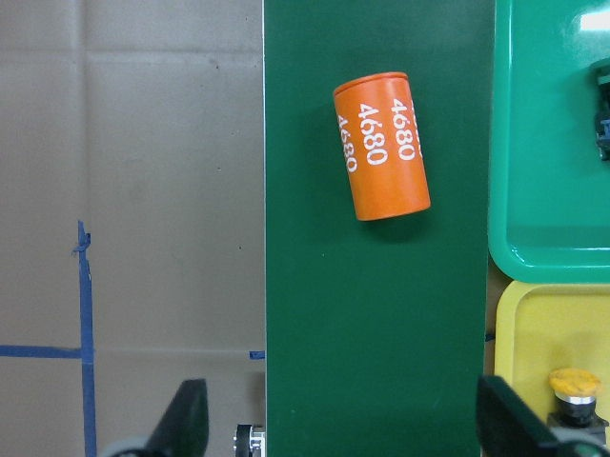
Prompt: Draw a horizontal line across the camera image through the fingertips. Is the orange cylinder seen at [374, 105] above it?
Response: yes

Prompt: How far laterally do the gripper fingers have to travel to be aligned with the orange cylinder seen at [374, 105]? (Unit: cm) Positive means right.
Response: 2.6

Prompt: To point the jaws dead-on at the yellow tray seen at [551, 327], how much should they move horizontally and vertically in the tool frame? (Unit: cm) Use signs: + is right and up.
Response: [19.1, -4.4]

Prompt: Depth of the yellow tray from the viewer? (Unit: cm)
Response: 36.6

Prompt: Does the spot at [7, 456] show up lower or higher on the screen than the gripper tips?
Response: lower

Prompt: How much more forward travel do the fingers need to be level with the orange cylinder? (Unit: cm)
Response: 10.6

